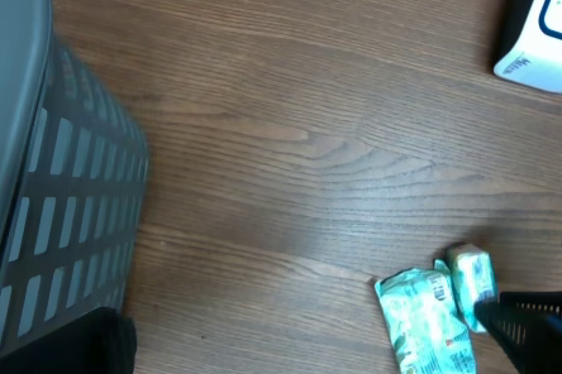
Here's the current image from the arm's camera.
How far must the jaws travel forward to reach the level of the packet located at (428, 332), in centimetres? Round it.
22 centimeters
right shift needed to reach the grey slatted basket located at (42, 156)? Write 1 for yes and 0 for no.
0
In the eye-in-hand camera, how far vertically is the grey slatted basket from the gripper's approach line, in centimetres? Round it.
up by 1 centimeter
In which lateral direction, left or right, does the packet located at (428, 332) sit relative to the gripper?
right
Looking down the gripper's axis, how far ahead of the tips is the grey slatted basket, in centimetres? Round it.
9 centimeters
